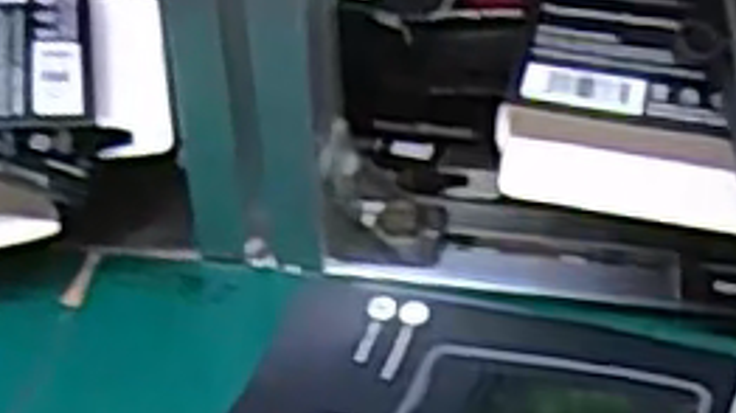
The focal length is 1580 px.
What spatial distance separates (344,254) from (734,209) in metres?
0.12

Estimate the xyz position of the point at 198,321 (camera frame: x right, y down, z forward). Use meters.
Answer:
(-0.049, 0.033, 0.461)

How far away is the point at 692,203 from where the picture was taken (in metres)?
0.43

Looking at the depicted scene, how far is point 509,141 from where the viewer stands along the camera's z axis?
43.3 centimetres

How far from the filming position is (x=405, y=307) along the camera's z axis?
17.59 inches

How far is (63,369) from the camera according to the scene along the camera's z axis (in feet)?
1.48

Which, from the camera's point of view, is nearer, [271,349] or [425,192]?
[271,349]

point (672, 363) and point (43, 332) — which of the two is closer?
point (672, 363)

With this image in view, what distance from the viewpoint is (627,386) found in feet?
1.35

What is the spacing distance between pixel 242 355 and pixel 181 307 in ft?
0.10

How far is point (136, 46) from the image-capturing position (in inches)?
19.55

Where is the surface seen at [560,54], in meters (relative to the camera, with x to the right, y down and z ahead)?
(0.054, -0.042, 0.442)

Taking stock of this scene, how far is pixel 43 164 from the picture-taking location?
454mm

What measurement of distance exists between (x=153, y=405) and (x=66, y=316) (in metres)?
0.05

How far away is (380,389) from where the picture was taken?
42.2 centimetres

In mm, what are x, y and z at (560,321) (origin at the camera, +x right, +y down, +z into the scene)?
(54, 32, 441)

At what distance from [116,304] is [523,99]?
13.6 centimetres

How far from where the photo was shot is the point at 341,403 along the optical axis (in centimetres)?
41.9

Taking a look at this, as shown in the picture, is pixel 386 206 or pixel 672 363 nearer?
pixel 672 363

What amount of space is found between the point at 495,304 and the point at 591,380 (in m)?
0.05

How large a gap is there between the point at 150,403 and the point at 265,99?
9.0 cm
